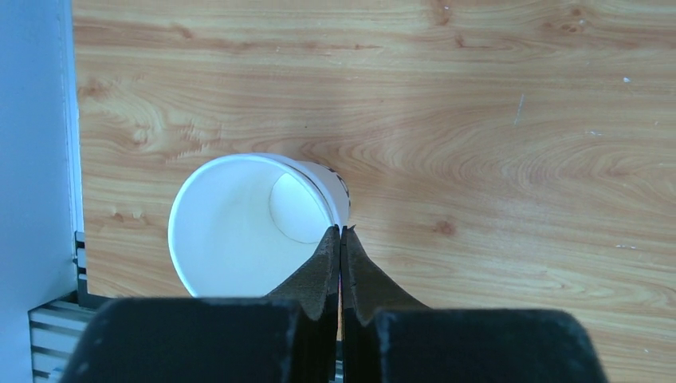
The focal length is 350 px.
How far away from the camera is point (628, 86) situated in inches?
9.38

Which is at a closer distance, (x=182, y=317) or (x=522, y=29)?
(x=182, y=317)

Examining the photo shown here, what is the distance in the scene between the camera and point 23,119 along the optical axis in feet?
1.090

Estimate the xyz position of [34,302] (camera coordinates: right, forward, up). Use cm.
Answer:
(-34.1, 37.6, -11.9)

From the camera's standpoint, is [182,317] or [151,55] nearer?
[182,317]

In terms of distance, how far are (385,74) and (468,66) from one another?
2.42 inches

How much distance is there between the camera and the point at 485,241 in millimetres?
273

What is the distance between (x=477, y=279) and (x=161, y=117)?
30.7cm

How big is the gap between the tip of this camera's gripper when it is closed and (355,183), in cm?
13.8

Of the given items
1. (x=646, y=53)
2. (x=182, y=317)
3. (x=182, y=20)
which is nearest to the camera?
(x=182, y=317)

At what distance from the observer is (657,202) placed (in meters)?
0.246

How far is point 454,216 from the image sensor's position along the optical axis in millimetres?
274

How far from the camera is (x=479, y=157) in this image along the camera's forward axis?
0.865 feet

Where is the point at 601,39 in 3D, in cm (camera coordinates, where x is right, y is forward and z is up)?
(17.9, 23.7, 10.8)

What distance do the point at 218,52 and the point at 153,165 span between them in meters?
0.120

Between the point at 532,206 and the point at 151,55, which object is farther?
the point at 151,55

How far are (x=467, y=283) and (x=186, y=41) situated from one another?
31.2 cm

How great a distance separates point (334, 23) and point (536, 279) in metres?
0.256

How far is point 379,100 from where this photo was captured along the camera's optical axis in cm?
27.1

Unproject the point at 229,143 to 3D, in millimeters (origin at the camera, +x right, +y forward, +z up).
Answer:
(-100, 300, 45)

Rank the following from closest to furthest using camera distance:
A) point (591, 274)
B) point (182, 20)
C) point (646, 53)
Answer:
point (646, 53) → point (591, 274) → point (182, 20)

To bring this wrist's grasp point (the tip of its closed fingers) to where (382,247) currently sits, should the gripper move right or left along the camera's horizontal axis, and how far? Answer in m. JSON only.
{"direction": "right", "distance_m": 0.033}

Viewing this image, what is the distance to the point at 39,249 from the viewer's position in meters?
0.370

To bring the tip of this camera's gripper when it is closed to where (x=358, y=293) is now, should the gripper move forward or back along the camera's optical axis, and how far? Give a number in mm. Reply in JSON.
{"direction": "back", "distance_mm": 69}

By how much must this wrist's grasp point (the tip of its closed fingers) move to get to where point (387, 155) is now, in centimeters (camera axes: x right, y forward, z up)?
(3.6, 12.7, 4.9)

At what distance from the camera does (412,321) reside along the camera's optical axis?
0.033 meters

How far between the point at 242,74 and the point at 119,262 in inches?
8.84
